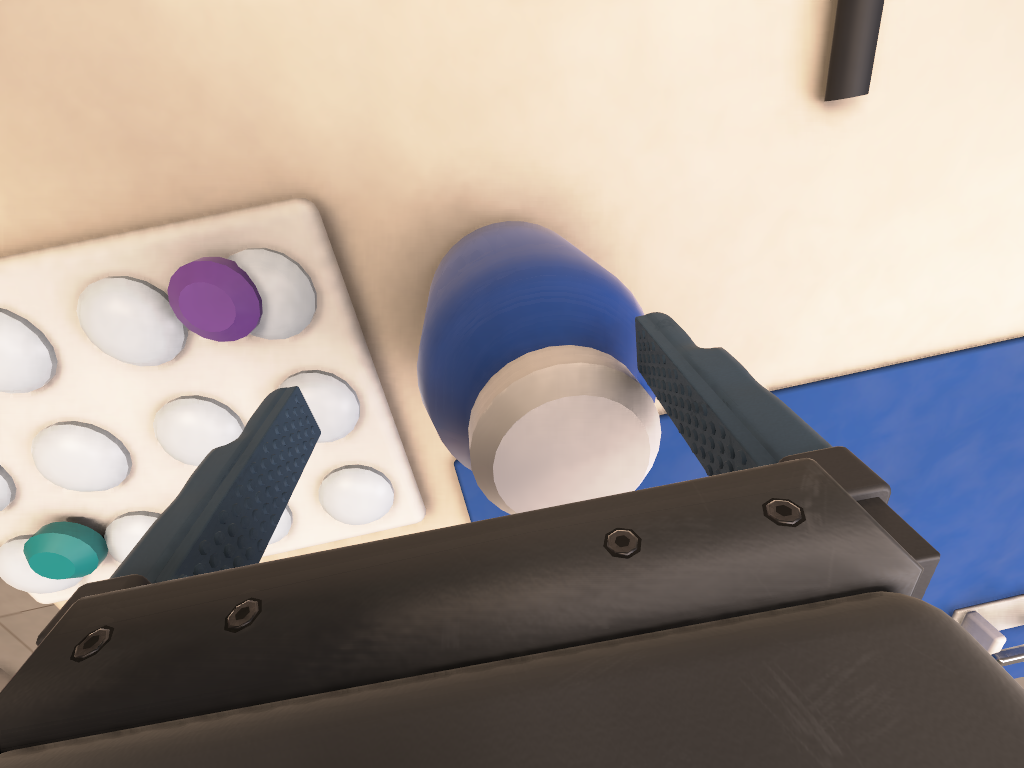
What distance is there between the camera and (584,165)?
0.262 meters

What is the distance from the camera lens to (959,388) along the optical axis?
363mm

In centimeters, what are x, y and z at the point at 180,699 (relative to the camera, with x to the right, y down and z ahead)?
(-3.8, 3.6, 5.1)

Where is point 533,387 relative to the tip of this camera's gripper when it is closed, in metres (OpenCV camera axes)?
(0.020, 0.004, -0.015)

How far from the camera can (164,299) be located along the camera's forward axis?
9.71 inches

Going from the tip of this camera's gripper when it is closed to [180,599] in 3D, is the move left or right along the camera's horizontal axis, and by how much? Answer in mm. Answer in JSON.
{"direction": "left", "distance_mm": 33}

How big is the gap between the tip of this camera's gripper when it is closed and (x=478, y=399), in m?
0.008

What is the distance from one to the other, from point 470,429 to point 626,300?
0.080 meters

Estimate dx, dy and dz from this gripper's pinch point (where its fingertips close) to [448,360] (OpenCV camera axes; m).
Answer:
(-0.010, -0.006, 0.019)

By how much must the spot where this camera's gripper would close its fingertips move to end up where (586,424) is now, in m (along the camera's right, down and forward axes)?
(0.037, 0.015, -0.012)

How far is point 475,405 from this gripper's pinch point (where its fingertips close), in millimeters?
10

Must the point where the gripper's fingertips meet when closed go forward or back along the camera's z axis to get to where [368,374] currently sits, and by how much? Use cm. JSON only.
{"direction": "forward", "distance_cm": 13.6}

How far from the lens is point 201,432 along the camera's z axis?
0.276 m

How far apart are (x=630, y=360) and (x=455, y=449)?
80 millimetres

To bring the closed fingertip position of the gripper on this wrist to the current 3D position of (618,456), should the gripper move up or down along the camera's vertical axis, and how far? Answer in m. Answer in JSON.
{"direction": "down", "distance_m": 0.026}

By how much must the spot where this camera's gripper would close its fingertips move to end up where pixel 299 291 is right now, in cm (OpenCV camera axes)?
(-10.3, -4.8, 9.6)

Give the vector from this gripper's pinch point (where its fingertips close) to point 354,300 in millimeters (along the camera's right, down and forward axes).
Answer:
(-84, -49, 129)

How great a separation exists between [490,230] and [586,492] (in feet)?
0.518

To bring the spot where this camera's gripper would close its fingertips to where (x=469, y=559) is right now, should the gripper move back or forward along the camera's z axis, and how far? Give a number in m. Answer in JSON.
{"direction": "back", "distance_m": 0.092}

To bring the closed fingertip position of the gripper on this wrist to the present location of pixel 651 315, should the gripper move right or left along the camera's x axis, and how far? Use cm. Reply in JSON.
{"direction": "right", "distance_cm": 5.7}
